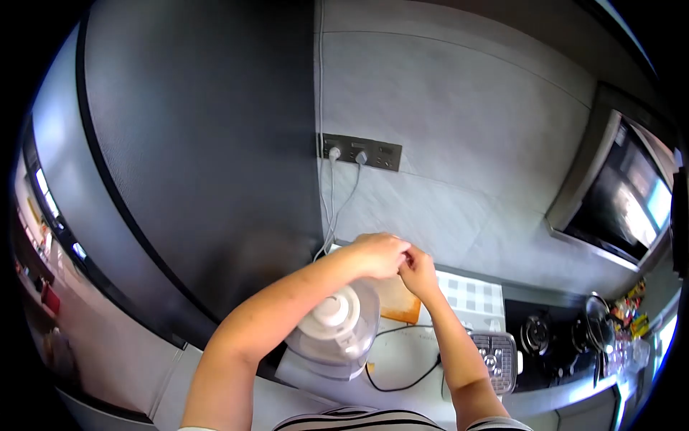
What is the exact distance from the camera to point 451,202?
661 millimetres

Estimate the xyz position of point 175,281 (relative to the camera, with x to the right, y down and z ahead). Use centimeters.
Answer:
(-27.8, 9.1, 25.7)

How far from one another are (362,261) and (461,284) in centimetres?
72.5

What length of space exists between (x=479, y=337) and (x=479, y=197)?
0.454 m

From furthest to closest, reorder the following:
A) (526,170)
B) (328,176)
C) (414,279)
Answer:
1. (328,176)
2. (526,170)
3. (414,279)

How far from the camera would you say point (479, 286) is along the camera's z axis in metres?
0.818

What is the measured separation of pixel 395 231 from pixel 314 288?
1.917 feet

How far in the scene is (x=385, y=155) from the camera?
24.37 inches

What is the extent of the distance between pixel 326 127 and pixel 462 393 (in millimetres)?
734

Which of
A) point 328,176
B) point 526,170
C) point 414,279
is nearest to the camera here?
point 414,279

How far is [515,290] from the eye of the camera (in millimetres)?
762

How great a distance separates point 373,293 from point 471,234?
490mm

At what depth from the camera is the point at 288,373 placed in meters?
0.575

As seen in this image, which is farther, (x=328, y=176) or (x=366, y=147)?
(x=328, y=176)

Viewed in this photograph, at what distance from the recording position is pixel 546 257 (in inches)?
25.62

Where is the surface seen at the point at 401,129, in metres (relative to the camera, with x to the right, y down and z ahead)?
(0.133, -0.253, 0.550)

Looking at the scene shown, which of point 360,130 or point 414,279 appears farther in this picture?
point 360,130

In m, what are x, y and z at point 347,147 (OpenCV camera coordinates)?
(-0.014, -0.228, 0.638)

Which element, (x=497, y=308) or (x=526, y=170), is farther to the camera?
(x=497, y=308)

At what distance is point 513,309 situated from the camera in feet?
2.396

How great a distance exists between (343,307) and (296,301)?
12.6 centimetres

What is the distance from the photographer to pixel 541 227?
22.56 inches

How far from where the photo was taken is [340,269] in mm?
289
